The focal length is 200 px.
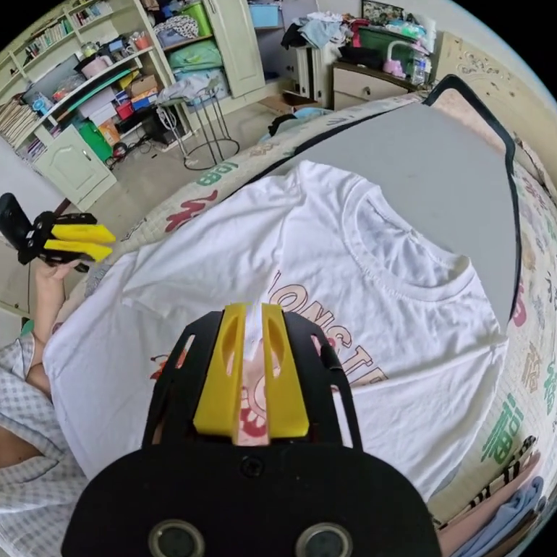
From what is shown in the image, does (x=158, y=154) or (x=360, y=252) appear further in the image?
(x=158, y=154)

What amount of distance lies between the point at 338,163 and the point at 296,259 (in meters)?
0.259

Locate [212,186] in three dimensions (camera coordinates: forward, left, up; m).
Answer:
(0.382, 0.128, 0.190)

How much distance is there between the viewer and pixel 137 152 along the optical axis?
1.631 m

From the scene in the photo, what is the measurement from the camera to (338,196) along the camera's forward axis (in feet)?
1.009

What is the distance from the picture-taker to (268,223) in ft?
0.955

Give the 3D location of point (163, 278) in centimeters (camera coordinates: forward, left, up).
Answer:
(25.9, 16.2, 0.5)

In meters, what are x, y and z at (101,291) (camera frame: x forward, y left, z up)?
(0.262, 0.295, -0.010)

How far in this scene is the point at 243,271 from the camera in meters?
0.261

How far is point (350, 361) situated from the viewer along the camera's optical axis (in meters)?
0.206

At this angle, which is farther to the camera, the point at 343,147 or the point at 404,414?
the point at 343,147

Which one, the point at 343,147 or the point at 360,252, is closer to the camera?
the point at 360,252

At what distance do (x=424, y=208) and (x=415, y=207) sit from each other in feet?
0.070

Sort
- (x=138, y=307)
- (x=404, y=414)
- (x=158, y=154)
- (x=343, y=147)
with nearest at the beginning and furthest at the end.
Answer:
(x=404, y=414) → (x=138, y=307) → (x=343, y=147) → (x=158, y=154)

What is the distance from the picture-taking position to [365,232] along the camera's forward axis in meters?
0.279

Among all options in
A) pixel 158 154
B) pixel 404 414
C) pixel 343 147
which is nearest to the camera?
pixel 404 414

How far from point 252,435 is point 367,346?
0.161 metres

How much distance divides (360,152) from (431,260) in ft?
0.974

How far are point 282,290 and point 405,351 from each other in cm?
16.6

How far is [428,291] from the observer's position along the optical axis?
9.17 inches

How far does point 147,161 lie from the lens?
4.910ft

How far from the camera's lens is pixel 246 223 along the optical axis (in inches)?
11.56

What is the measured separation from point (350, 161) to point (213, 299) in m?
0.383
